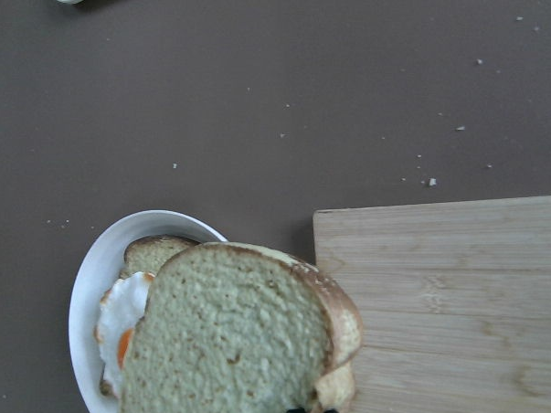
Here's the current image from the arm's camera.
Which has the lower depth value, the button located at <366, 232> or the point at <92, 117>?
Not in frame
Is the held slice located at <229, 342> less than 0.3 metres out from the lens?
Yes
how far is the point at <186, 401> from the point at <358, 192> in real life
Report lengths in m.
Approx. 0.176 metres
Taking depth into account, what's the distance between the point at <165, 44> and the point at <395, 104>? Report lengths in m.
Approx. 0.216 metres
